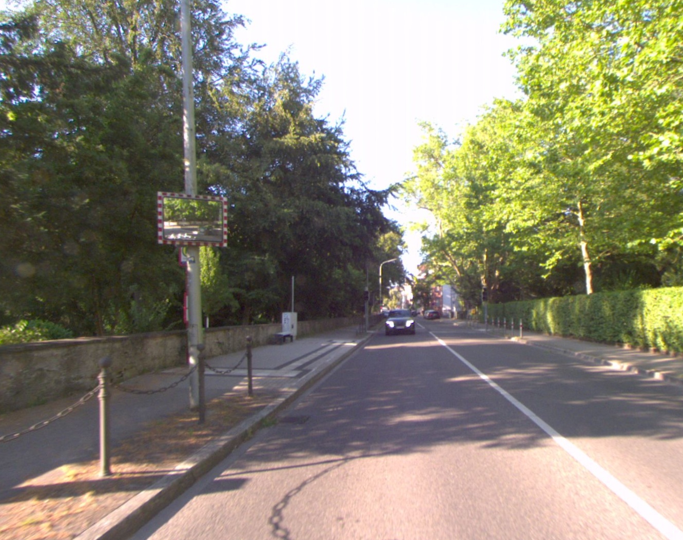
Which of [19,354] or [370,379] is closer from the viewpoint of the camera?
[19,354]

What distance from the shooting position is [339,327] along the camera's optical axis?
36757mm

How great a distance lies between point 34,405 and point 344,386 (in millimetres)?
5434

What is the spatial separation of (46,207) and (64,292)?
3449mm

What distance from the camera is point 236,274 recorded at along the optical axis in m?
25.3

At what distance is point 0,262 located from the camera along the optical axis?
820 centimetres

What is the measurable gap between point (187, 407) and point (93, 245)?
5.14 meters

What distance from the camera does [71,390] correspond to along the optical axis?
327 inches

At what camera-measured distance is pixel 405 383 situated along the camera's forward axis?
33.5 ft

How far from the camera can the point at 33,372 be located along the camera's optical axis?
754 centimetres

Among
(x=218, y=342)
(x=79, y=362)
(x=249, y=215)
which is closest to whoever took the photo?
(x=79, y=362)

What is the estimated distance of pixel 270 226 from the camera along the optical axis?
2411cm

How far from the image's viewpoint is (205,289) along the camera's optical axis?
66.8 feet

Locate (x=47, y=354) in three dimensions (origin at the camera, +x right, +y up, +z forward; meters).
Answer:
(-4.57, -1.36, 7.78)

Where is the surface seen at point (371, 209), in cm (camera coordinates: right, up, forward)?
(220, 446, 3553)

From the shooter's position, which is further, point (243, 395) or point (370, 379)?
point (370, 379)

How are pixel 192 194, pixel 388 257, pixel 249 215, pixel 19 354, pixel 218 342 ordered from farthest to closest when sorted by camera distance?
pixel 388 257 → pixel 249 215 → pixel 218 342 → pixel 19 354 → pixel 192 194

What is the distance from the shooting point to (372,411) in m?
7.54

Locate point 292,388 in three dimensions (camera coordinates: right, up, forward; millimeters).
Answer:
(-1011, -2416, 9480)

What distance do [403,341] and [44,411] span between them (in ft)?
57.7

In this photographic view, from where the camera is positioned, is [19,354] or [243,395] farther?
[243,395]

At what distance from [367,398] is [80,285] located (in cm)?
800

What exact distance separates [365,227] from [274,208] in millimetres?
15378
